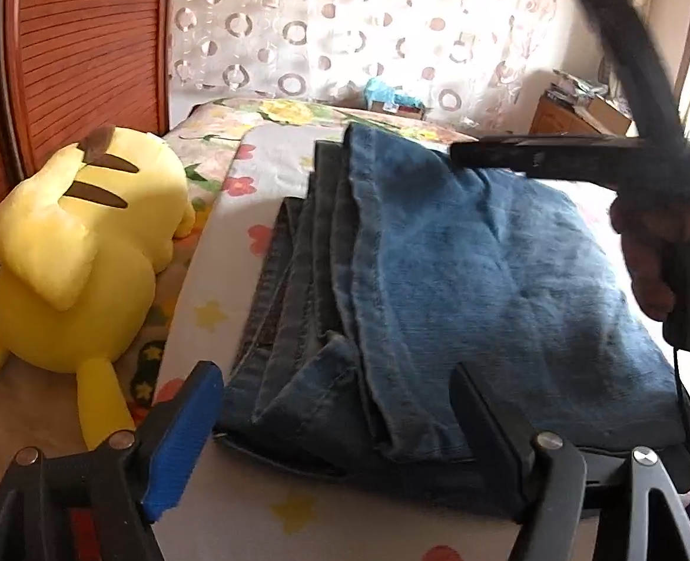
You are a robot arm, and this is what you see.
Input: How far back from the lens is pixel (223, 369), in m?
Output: Approximately 0.166 m.
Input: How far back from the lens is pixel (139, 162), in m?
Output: Approximately 0.429 m.
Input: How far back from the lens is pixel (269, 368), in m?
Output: Approximately 0.151 m.
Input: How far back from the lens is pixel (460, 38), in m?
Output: Approximately 1.623 m.
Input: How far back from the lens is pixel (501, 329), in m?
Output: Approximately 0.179 m.
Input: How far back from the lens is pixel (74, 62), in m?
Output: Approximately 0.477 m.
